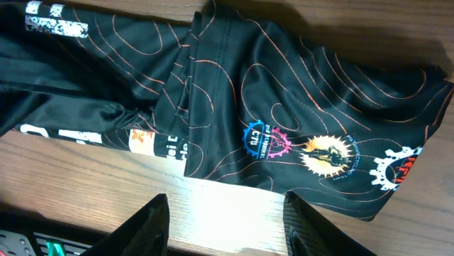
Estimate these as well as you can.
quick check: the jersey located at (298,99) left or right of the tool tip Right
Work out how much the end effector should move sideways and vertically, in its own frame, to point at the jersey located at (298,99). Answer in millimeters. Right: 48 mm, then up: 24 mm
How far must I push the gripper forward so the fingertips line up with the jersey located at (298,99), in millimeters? 74 mm
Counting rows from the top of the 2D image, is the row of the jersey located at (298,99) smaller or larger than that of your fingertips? Smaller
